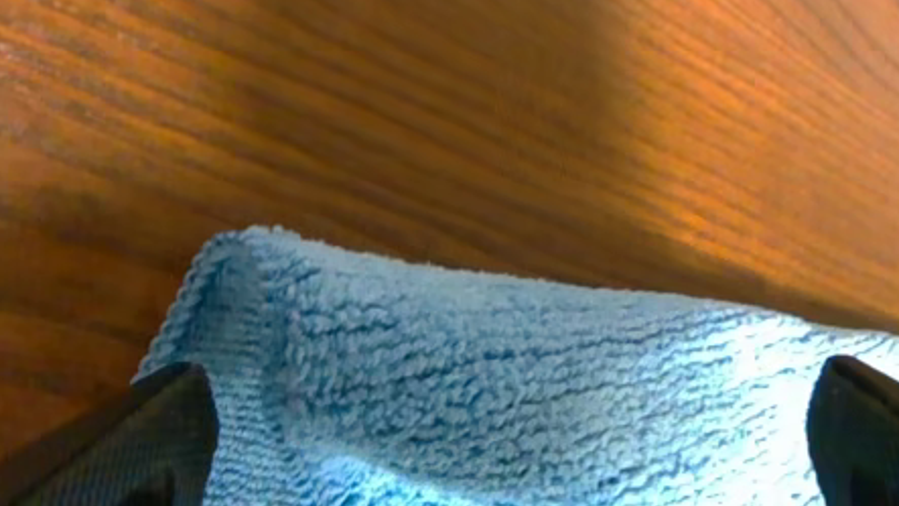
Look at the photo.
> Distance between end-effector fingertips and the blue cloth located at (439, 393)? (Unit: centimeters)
1.4 cm
